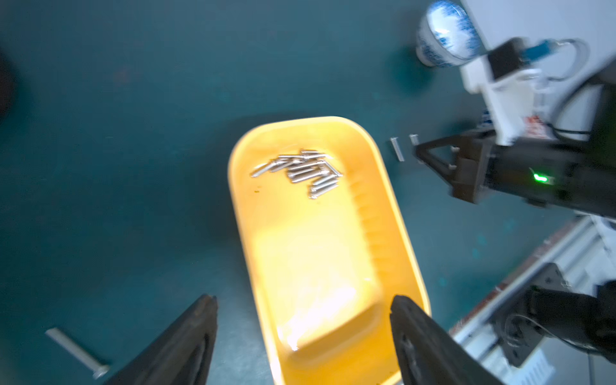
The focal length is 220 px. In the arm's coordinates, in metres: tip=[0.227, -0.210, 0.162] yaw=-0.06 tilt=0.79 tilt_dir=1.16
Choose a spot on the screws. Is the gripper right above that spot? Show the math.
Screws: pixel (296, 169)
Where the gripper would land: (260, 274)
Offset right in the image ≈ 0.038 m
Offset up in the image ≈ 0.113 m
Image right, in the arm's axes = (cos(yaw), sin(yaw)) = (cos(-0.06), sin(-0.06)) = (0.998, -0.060)
Image up, in the arm's axes = (-sin(yaw), cos(yaw)) = (0.060, 0.998)
Move = offset right × image right + offset up × image up = 0.038 × (0.998, -0.060) + 0.113 × (0.060, 0.998) = (0.045, 0.110) m
Target = tip + move = (0.227, -0.210) + (0.045, 0.110) = (0.272, -0.100) m
Distance to move = √(0.045² + 0.110²) = 0.119 m
Lined up (within 0.02 m)? 0.119 ≥ 0.02, so no
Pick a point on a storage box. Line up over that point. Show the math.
Storage box: pixel (383, 206)
Where the gripper would land: (260, 274)
Offset right in the image ≈ 0.129 m
Offset up in the image ≈ 0.068 m
Image right, in the arm's axes = (cos(yaw), sin(yaw)) = (cos(-0.06), sin(-0.06)) = (0.998, -0.060)
Image up, in the arm's axes = (-sin(yaw), cos(yaw)) = (0.060, 0.998)
Move = offset right × image right + offset up × image up = 0.129 × (0.998, -0.060) + 0.068 × (0.060, 0.998) = (0.133, 0.060) m
Target = tip + move = (0.227, -0.210) + (0.133, 0.060) = (0.360, -0.150) m
Distance to move = √(0.133² + 0.060²) = 0.146 m
Lined up before the move (within 0.02 m)? 0.146 ≥ 0.02, so no
